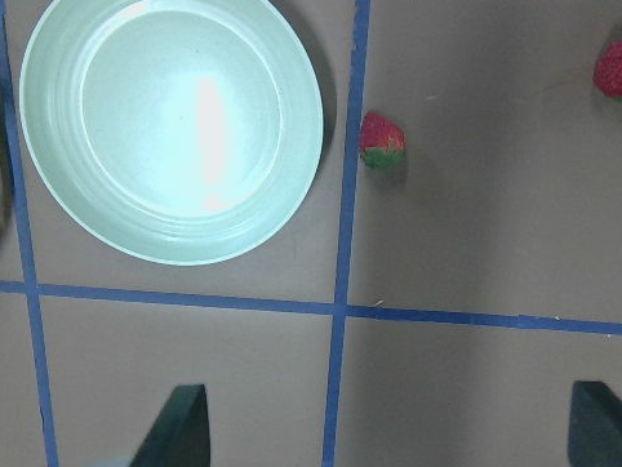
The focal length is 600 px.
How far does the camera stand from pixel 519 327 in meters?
0.452

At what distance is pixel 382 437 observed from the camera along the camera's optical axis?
19.50 inches

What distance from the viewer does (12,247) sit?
1.520 ft

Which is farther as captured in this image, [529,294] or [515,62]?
[529,294]

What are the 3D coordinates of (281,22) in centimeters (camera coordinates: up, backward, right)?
(12.8, -37.2, -1.7)

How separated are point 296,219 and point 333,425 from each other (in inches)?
7.08

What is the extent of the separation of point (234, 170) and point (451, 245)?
16.4 centimetres

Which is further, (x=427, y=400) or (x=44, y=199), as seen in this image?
(x=427, y=400)

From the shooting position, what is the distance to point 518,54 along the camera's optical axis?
1.274 feet

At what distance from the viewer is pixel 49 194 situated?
447 millimetres

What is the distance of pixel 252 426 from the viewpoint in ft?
1.643

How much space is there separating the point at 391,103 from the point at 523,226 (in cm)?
12.9

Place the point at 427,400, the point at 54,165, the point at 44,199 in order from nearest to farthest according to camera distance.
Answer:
1. the point at 54,165
2. the point at 44,199
3. the point at 427,400

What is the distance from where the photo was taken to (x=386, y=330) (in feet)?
1.516

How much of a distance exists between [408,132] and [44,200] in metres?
0.266

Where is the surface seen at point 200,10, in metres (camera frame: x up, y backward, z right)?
(0.140, -0.388, -0.069)

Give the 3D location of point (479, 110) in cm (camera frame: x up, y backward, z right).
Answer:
(8.3, -40.2, 11.3)

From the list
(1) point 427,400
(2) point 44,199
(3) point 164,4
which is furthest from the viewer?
(1) point 427,400

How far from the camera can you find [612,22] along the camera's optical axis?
1.237 ft

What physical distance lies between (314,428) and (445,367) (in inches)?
4.79

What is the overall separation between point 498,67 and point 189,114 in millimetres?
208

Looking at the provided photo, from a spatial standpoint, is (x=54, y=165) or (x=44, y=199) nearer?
(x=54, y=165)

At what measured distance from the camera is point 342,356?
47.2 centimetres
